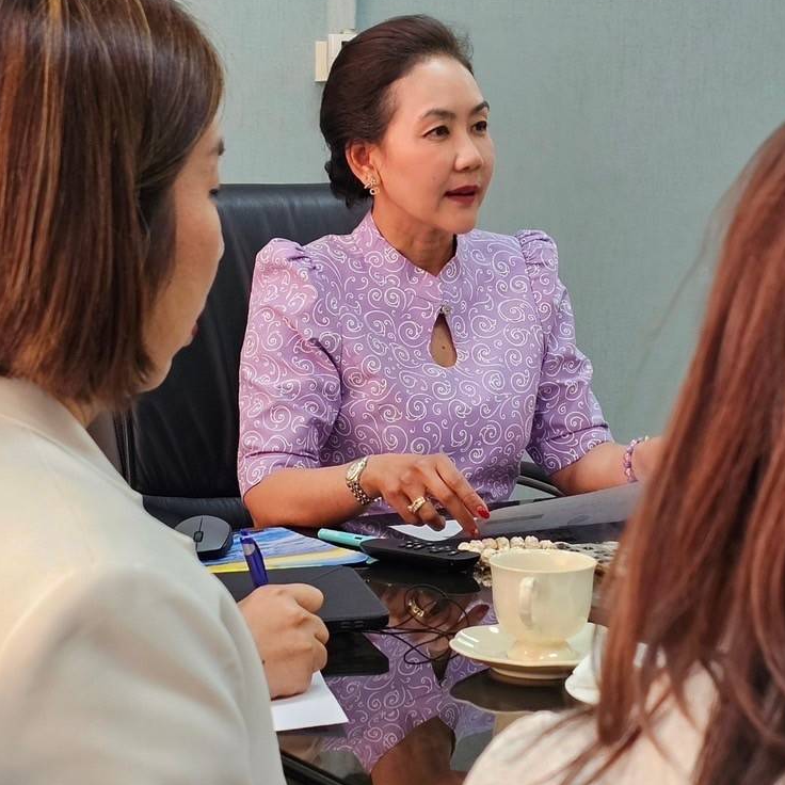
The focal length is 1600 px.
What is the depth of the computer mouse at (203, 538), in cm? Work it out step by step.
Opposite edges: (176, 531), (233, 531)
Real size ~ 6.1 cm
Size in the image = 233 - 176 = 57 px
Distance from the camera = focal length * real size / size in the image = 1600 * 6.1 / 57 = 171.2 cm
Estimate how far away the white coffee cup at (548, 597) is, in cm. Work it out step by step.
Opposite edges: (542, 548), (542, 659)
Real size ~ 9.3 cm
Size in the image = 659 - 548 = 111 px
Distance from the camera = focal length * real size / size in the image = 1600 * 9.3 / 111 = 134.1 cm
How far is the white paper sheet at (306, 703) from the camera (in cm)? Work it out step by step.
Opposite edges: (275, 731), (334, 695)
Real size ~ 5.4 cm
Size in the image = sqrt((334 - 275)**2 + (731 - 695)**2) = 69 px
Distance from the camera = focal length * real size / size in the image = 1600 * 5.4 / 69 = 125.2 cm
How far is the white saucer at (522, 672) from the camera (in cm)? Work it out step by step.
Opposite edges: (449, 648), (591, 646)
Real size ~ 11.9 cm
Size in the image = sqrt((591 - 449)**2 + (648 - 646)**2) = 142 px
Distance from the camera = focal length * real size / size in the image = 1600 * 11.9 / 142 = 134.1 cm
